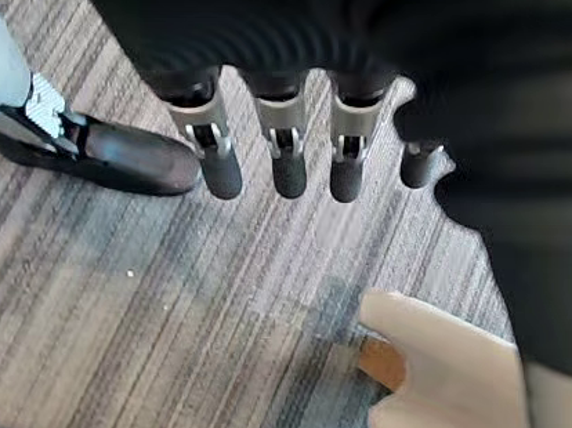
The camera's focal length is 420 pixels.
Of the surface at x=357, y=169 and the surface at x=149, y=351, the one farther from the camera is the surface at x=149, y=351.
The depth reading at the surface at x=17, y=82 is 31.0 cm.
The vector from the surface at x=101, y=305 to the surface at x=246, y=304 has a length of 15.7 cm.
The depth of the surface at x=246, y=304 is 49.7 cm.
